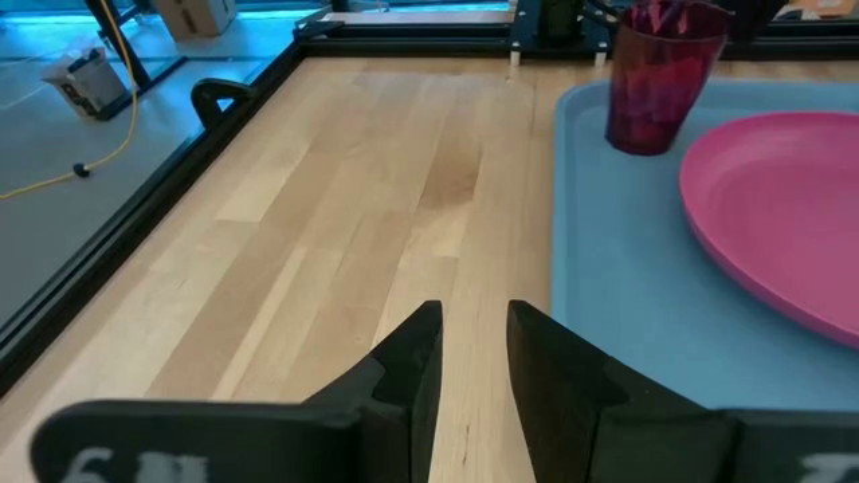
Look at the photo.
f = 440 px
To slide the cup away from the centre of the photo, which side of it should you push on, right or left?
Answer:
Left
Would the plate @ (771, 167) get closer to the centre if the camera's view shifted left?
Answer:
No
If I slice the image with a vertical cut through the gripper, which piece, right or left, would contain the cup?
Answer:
Right
